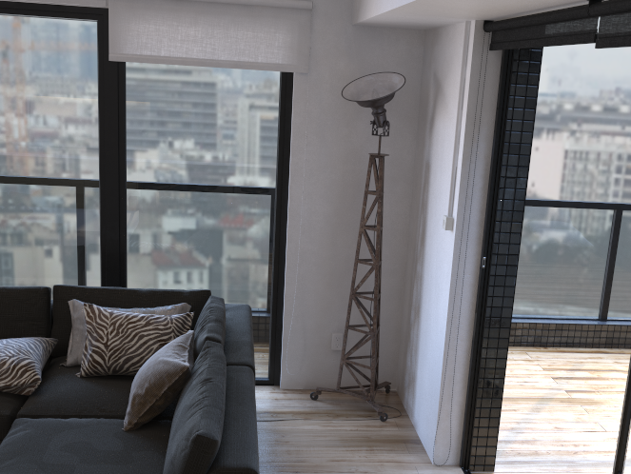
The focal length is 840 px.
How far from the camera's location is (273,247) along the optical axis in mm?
4814

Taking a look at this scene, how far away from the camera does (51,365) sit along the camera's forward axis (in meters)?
4.10

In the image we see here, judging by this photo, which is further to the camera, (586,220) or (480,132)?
(586,220)

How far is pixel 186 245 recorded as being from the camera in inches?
188

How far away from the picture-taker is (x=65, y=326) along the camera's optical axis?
4183 millimetres

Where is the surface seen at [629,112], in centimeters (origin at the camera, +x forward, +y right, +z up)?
(3909, 1453, 574)

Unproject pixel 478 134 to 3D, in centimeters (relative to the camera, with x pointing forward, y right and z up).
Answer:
(369, 71, 44)

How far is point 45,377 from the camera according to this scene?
3.94 meters

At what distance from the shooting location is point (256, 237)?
15.7ft

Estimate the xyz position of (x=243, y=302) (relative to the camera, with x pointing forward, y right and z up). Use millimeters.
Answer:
(4863, -416, -377)

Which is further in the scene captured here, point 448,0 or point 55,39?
point 55,39

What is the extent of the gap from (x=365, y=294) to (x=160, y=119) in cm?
146

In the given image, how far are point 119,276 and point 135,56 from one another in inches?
46.8

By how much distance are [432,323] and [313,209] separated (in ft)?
3.30

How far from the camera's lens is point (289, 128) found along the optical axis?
4.66m

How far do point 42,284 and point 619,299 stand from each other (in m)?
4.03

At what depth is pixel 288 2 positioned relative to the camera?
445 centimetres

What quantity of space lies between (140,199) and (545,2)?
2676mm

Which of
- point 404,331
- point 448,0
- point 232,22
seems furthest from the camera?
point 404,331

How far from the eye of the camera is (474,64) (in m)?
3.65

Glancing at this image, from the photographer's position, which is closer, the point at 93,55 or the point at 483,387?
the point at 483,387

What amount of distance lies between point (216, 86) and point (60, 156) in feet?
3.01

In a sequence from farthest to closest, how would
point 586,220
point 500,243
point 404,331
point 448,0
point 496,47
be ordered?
point 586,220 > point 404,331 > point 500,243 > point 496,47 > point 448,0
